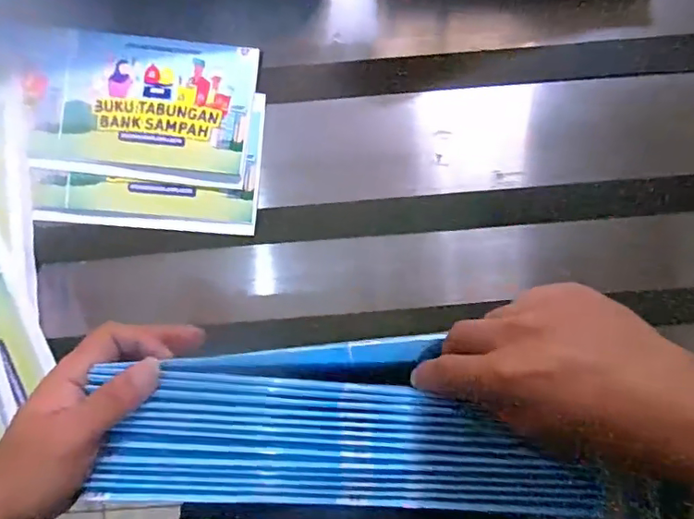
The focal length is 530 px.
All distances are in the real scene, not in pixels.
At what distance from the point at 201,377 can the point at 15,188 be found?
0.783ft

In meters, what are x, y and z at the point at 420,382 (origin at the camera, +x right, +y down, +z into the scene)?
(0.043, 0.073, 0.310)

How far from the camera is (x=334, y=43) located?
499mm

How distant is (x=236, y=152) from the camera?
1.429 ft

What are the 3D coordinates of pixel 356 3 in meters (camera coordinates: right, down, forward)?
(0.009, -0.225, 0.482)

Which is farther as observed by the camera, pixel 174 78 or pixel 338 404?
pixel 174 78

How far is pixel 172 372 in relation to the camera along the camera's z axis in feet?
1.052

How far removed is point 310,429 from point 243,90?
0.897 ft

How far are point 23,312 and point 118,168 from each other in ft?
0.438

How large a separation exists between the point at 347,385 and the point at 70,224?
0.301 metres

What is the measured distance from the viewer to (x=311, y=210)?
0.444m

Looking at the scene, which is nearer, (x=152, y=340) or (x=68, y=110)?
(x=152, y=340)

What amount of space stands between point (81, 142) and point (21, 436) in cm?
24.1

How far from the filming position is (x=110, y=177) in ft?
1.467

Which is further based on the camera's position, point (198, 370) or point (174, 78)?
point (174, 78)

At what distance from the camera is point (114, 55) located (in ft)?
1.494

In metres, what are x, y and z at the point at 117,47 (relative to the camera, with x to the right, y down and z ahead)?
(-0.187, -0.173, 0.456)

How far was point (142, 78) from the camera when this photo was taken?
0.448 meters

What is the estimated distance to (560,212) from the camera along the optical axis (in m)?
0.426

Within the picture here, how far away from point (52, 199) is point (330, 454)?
30.5 centimetres

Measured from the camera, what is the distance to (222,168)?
43.9 centimetres
